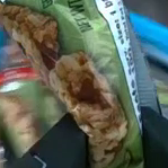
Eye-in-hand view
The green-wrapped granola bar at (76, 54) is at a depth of nine centimetres.
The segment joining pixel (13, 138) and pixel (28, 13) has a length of twenty centimetres.
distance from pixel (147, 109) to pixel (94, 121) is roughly two centimetres
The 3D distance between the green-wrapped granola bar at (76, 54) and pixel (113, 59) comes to one centimetre.
